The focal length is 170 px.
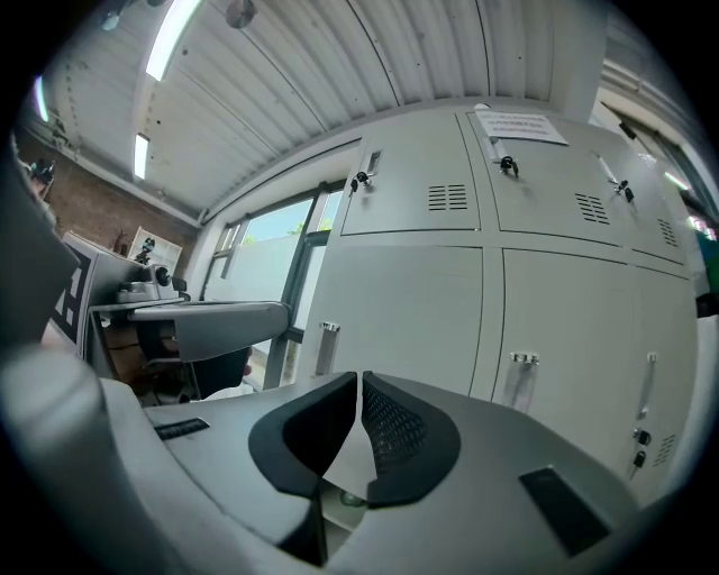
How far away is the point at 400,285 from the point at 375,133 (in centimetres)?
49.8

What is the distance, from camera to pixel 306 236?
1.442 metres

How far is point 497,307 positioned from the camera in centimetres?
18.5

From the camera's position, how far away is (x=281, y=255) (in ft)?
5.429

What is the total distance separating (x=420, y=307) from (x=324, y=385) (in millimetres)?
181

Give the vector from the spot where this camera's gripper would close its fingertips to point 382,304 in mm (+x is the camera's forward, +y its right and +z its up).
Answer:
(150, 42, 26)

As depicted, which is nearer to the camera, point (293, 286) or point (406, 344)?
point (406, 344)

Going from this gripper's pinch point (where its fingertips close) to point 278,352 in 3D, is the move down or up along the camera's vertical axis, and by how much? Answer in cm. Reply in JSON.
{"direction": "down", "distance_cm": 48.9}

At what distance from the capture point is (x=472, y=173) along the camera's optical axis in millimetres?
247

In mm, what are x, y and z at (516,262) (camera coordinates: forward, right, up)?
(186, 218, 35)

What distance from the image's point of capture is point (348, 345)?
0.260 metres

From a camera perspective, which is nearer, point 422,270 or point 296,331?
point 422,270

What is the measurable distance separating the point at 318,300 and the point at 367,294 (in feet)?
0.333

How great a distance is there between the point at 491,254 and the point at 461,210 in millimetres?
90

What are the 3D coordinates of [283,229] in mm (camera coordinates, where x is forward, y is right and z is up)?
(1826, -889, 672)

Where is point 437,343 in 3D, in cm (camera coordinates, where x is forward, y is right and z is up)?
(20.7, 10.3, -7.4)

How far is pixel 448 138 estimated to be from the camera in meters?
0.291

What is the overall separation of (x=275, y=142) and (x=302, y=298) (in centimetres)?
171.5

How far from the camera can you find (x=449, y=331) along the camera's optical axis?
205mm

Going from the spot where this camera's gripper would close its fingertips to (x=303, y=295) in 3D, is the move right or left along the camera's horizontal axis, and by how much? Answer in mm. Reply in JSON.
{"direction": "left", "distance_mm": 454}

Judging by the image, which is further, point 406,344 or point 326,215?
point 326,215

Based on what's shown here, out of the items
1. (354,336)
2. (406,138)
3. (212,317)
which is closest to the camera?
(212,317)

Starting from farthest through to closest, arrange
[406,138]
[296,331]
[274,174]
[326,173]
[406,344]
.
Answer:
[274,174], [326,173], [296,331], [406,138], [406,344]

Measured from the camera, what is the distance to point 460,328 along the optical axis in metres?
0.200

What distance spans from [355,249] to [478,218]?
21.6cm

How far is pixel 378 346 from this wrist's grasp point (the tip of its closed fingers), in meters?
0.142

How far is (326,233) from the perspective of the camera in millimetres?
1355
